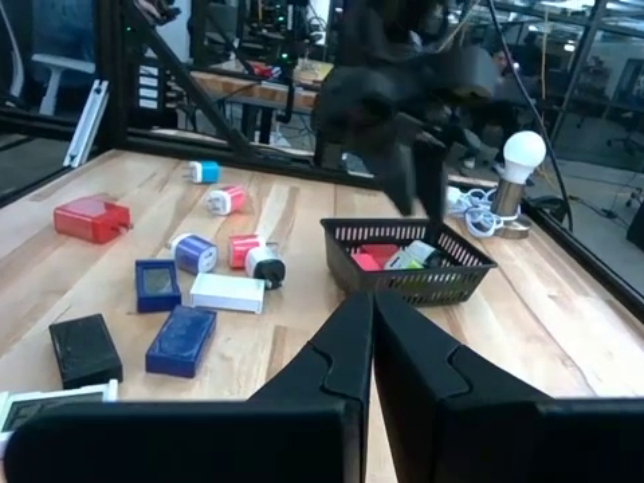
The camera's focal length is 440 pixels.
whats the distance to the red charger block located at [91, 219] from the gripper fingers
=> The red charger block located at [91, 219] is 421 millimeters away.
